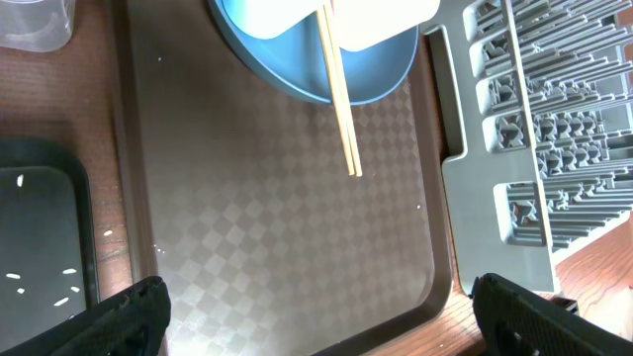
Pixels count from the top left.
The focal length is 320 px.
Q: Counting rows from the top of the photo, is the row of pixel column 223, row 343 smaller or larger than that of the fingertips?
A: Larger.
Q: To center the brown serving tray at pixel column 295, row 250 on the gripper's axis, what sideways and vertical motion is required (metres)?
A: 0.020 metres to the left, then 0.101 metres down.
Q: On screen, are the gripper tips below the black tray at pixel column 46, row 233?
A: Yes.
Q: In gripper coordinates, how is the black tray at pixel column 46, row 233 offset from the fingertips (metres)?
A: 0.159 metres to the left, then 0.039 metres down, then 0.082 metres forward.
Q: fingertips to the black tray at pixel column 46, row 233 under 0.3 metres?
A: Yes.
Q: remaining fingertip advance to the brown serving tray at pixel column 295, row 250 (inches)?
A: 5.7 inches.
